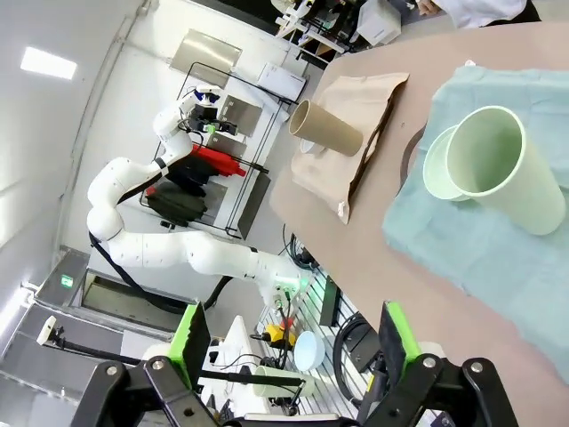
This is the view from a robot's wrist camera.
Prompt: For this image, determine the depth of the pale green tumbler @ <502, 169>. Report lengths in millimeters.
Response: 303 mm

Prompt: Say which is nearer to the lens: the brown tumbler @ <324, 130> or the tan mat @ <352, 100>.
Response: the brown tumbler

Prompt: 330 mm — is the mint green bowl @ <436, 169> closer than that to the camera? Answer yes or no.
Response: no

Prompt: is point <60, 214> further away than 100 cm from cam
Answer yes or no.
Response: yes

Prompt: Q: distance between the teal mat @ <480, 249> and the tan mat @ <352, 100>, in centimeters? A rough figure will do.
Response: 56 cm

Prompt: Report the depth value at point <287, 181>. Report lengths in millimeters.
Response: 1087 mm

